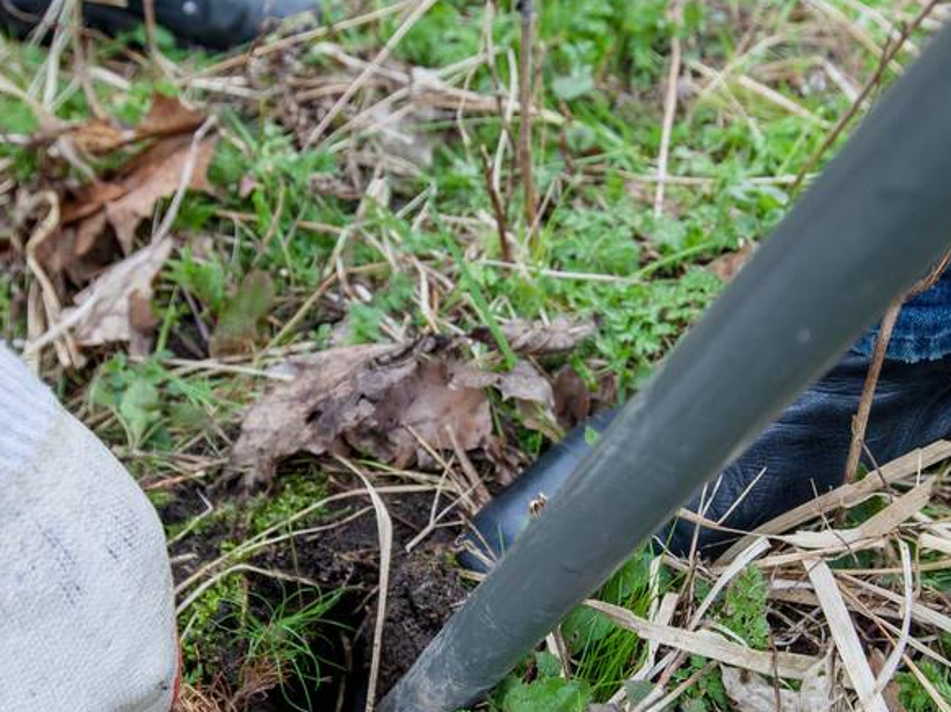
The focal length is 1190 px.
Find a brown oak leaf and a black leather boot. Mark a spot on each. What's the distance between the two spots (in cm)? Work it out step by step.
Brown oak leaf: at (376, 407), depth ≈ 57.1 cm
Black leather boot: at (770, 458), depth ≈ 52.9 cm
Gap in the image plane ≈ 18.2 cm
Depth gap = 57.1 − 52.9 = 4.2 cm
Total distance = √(gap in the image plane² + depth gap²) = √(18.2² + 4.2²) = 18.7 cm
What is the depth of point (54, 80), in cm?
77.3
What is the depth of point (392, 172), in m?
0.719
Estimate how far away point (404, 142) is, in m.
0.721
